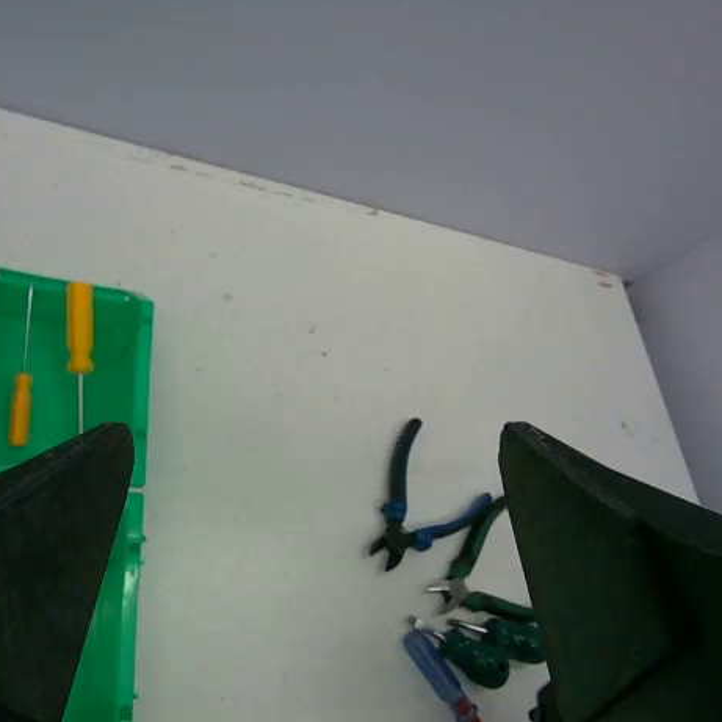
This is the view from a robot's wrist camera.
Prompt: how much further does the gripper need to advance to be level with the thin screwdriver at pixel (22, 382)
Round it. Answer in a sentence.
Response: In the pointing direction, the distance still to close between the jaws and the thin screwdriver at pixel (22, 382) is 7 inches.

Prompt: Should the TCP slide left or right to align with the blue handle at pixel (425, 534)? Answer in a sentence.
Response: Horizontally, the blue handle at pixel (425, 534) is offset from the gripper to the right.

Prompt: Please estimate the fingertips' distance from the yellow-handled screwdriver at pixel (80, 292). Round it. Answer in a sentence.
Response: The separation between the fingertips and the yellow-handled screwdriver at pixel (80, 292) measures 14 inches.

